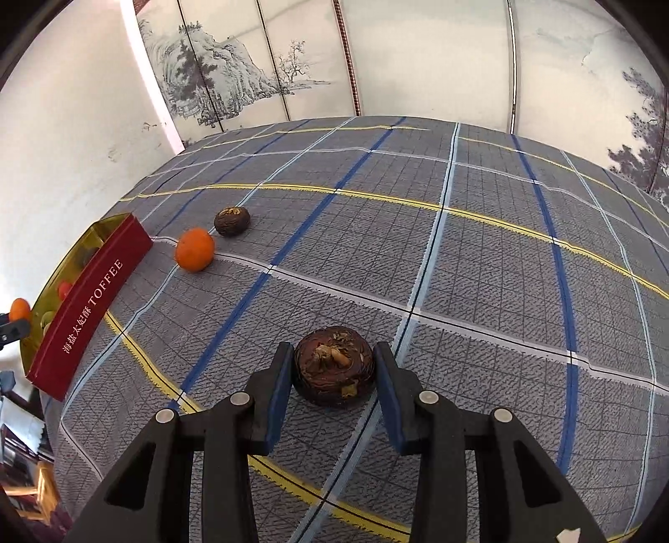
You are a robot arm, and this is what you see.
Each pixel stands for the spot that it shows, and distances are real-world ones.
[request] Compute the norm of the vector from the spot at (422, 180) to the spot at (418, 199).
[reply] Around 3.9 centimeters.
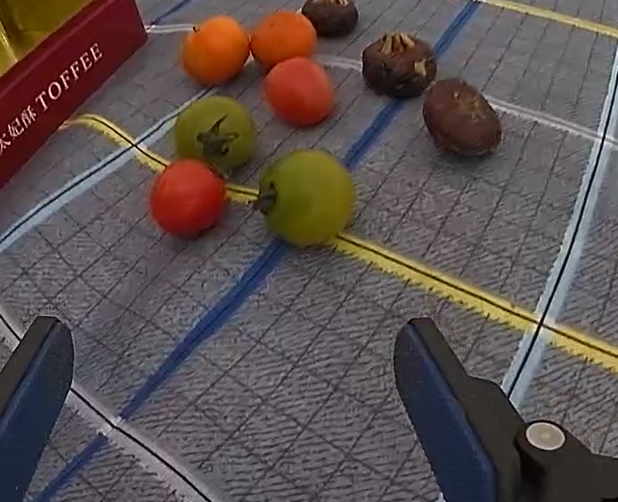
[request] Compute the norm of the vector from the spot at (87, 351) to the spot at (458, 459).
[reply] Around 15.3 centimeters.
